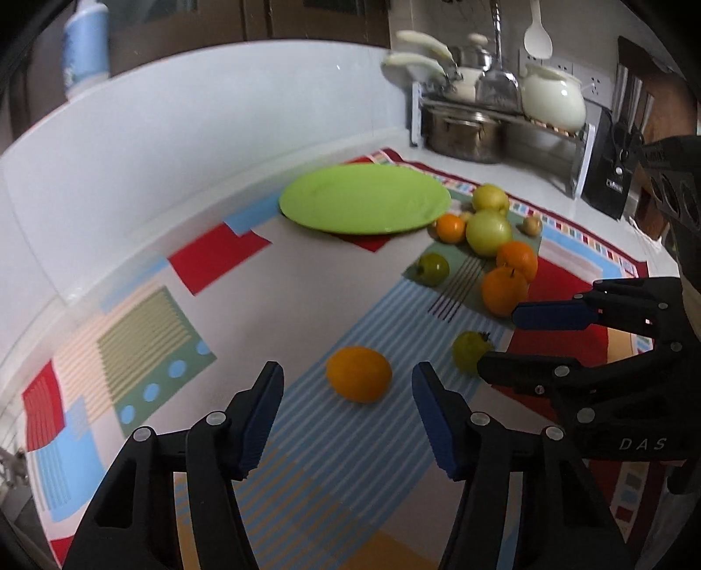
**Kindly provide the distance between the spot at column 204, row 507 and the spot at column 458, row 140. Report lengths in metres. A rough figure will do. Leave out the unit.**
0.63

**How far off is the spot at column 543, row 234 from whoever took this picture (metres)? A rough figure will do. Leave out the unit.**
0.28

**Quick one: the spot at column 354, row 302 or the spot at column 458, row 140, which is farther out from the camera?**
spot at column 458, row 140

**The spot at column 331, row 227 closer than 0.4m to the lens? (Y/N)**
Y

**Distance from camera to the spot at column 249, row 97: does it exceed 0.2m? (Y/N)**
Y

